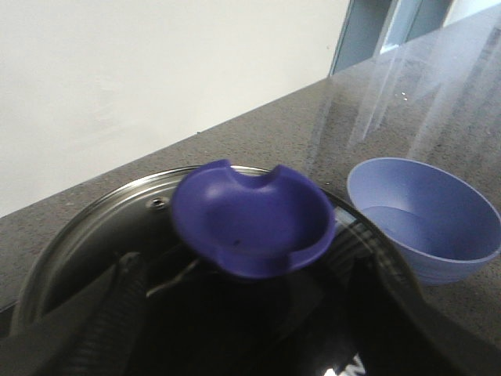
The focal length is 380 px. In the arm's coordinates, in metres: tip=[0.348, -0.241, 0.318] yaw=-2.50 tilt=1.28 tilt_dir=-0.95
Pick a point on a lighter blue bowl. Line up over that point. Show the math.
Lighter blue bowl: pixel (442, 225)
Spot straight below the gripper: (237, 353)
Gap right in the image ≈ 0.230 m
Gap up in the image ≈ 0.229 m
Image right, in the arm's axes = (cos(yaw), sin(yaw)) = (cos(-2.50), sin(-2.50)) = (-0.801, -0.598)
Image up, in the arm's axes = (-sin(yaw), cos(yaw)) = (0.598, -0.801)
Move = gap right * image right + gap up * image up = 0.230 * (-0.801, -0.598) + 0.229 * (0.598, -0.801) = (-0.047, -0.321) m
New position = tip + move = (0.348, -0.241) + (-0.047, -0.321) = (0.301, -0.562) m
Length of the move = sqrt((-0.047)^2 + (-0.321)^2) = 0.324 m
Lined up already (within 0.02 m)? 0.324 >= 0.02, so no
